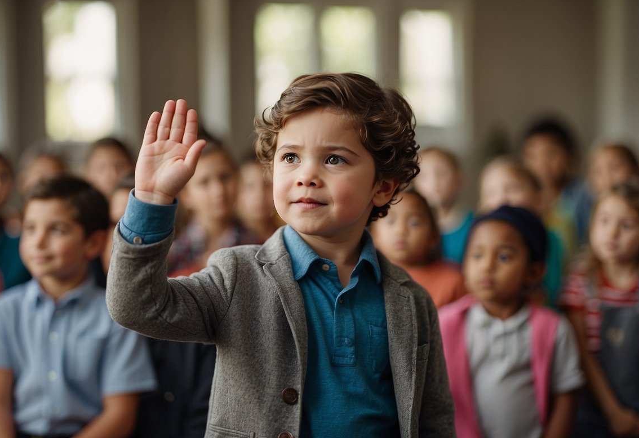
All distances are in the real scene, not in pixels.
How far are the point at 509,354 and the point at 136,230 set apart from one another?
1.34 meters

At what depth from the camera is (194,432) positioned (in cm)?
211

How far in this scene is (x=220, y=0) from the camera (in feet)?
22.0

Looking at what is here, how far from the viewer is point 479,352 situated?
2062 mm

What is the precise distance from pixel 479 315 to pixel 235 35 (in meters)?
5.40

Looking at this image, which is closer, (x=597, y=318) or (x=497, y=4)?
(x=597, y=318)

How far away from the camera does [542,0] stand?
7.87 meters

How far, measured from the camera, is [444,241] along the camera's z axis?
3220 mm

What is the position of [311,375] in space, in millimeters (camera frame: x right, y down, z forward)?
(-14, 292, 1280)

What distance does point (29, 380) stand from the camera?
2001mm

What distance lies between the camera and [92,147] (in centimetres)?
352

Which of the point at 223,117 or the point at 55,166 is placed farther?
the point at 223,117

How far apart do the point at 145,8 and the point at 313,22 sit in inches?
67.3

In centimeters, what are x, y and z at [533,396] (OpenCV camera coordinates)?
(63, 52, 203)

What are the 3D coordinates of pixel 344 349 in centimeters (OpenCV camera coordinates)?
(5, 25, 129)

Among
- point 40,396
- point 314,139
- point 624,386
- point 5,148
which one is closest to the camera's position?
point 314,139

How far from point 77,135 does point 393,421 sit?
5985 millimetres

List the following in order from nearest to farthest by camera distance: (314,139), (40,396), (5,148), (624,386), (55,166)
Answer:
(314,139)
(40,396)
(624,386)
(55,166)
(5,148)

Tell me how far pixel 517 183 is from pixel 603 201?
56 cm

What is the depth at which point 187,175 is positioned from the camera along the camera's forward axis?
3.71 feet

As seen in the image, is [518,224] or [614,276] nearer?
[518,224]

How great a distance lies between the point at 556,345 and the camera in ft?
6.82

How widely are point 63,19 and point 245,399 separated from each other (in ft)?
20.2
